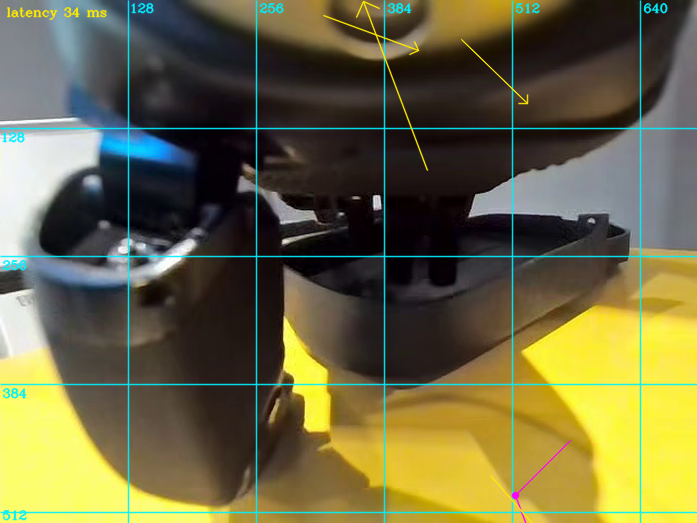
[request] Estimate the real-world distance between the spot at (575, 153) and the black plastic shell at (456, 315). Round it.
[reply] 8 centimetres
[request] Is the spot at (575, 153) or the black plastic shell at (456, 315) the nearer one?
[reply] the spot at (575, 153)
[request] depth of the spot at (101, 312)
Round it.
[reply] 5 centimetres
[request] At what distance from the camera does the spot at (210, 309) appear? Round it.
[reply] 6 centimetres
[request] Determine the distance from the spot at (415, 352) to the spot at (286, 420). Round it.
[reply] 6 centimetres
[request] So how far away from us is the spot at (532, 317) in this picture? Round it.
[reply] 17 centimetres
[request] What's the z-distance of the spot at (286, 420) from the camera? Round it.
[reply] 13 centimetres
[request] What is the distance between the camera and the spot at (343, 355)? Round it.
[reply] 15 centimetres
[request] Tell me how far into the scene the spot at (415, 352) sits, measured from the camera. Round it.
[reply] 14 centimetres
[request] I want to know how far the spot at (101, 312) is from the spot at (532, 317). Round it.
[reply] 18 centimetres
